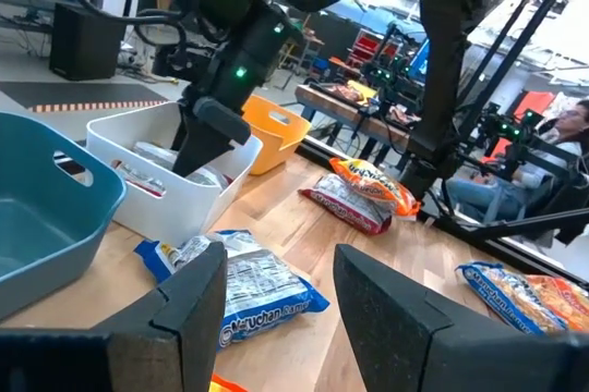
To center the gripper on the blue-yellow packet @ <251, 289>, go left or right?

The blue-yellow packet @ <251, 289>? left.

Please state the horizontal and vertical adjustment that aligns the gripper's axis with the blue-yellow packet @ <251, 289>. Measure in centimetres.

It's 1.2 cm left and 10.7 cm down in the gripper's frame.

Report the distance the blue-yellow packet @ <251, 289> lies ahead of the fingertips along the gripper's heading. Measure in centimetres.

Something like 14.2 cm.

